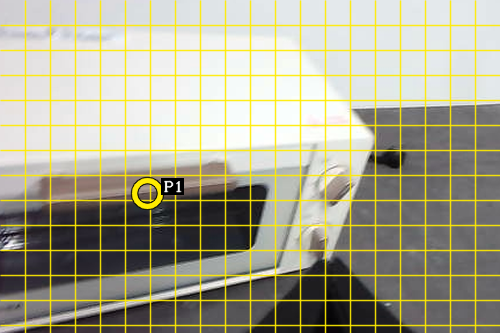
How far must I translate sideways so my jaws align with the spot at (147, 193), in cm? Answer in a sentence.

It comes to 13.3cm to the left.

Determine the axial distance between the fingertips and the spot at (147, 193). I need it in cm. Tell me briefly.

About 24.8cm along the axis.

